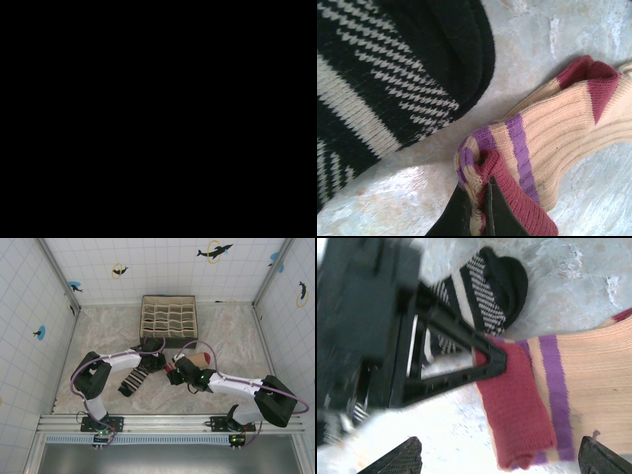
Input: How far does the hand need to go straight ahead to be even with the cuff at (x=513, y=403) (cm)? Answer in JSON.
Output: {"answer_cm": 4.5}
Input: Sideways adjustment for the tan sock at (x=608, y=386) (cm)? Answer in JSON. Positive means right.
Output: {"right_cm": 7.4}
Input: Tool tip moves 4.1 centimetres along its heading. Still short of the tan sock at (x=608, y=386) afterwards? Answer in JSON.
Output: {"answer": true}
